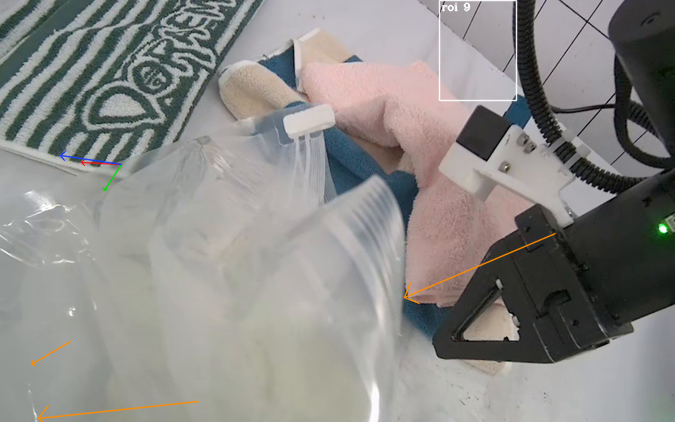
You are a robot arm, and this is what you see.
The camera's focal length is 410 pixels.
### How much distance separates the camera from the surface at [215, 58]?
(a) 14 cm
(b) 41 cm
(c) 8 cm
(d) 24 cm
(b) 41 cm

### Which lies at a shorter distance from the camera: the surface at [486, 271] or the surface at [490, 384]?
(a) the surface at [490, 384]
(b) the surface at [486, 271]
(b) the surface at [486, 271]

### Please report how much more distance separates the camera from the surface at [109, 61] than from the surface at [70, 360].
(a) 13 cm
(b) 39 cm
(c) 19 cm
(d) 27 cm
(a) 13 cm

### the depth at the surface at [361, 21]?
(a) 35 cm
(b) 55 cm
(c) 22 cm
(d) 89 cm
(b) 55 cm

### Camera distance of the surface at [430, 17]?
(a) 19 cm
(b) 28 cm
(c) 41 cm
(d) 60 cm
(d) 60 cm

